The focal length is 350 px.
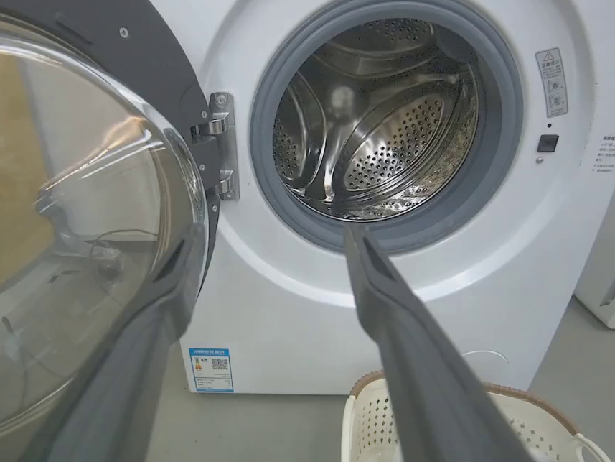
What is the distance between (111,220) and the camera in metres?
0.27

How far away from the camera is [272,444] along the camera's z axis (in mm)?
593

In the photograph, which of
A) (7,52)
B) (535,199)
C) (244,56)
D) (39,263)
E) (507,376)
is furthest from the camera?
(507,376)

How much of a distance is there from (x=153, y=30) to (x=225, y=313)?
402mm

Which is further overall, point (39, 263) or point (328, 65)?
point (328, 65)

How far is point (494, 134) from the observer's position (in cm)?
45.3

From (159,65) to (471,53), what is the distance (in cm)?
34.8

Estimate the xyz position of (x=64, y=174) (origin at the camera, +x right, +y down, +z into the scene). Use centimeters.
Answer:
(-17.7, -4.1, 23.8)

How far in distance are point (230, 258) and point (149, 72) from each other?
0.28 m

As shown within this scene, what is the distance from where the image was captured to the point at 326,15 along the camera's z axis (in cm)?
37.5

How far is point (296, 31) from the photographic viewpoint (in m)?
0.39

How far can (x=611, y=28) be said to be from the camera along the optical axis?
0.37 metres

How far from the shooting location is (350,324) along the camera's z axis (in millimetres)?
561

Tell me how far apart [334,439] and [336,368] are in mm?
116

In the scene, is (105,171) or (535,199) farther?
(535,199)

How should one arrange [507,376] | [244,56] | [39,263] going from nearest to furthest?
1. [39,263]
2. [244,56]
3. [507,376]

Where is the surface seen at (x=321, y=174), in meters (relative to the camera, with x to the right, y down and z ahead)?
(0.019, -0.081, 0.499)

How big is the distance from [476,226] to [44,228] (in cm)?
50.4

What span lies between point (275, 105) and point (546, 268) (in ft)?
1.45

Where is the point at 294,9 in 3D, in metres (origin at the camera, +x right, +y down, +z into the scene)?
(-0.014, -0.244, 0.371)

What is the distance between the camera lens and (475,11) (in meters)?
0.38

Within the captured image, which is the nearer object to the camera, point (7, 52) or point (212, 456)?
point (7, 52)

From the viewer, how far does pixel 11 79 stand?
0.20 metres
